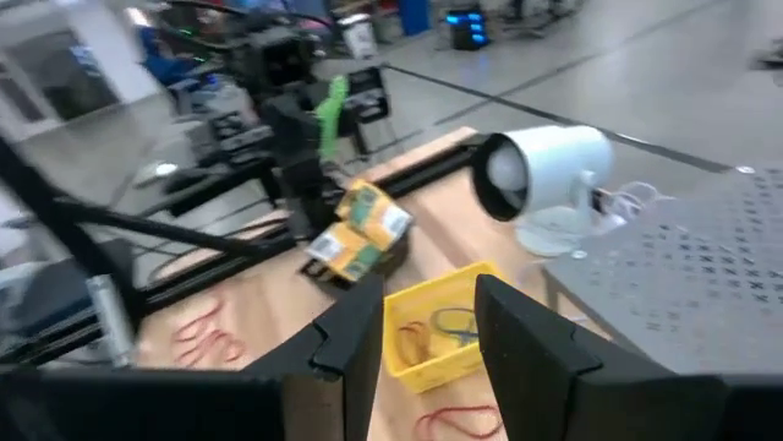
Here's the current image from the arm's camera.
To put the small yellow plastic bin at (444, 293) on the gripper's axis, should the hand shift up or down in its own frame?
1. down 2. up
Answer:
1.
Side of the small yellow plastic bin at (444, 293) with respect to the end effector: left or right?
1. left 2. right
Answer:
2.
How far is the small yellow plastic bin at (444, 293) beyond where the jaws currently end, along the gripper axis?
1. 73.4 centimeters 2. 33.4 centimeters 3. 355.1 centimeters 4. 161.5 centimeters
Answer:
2.
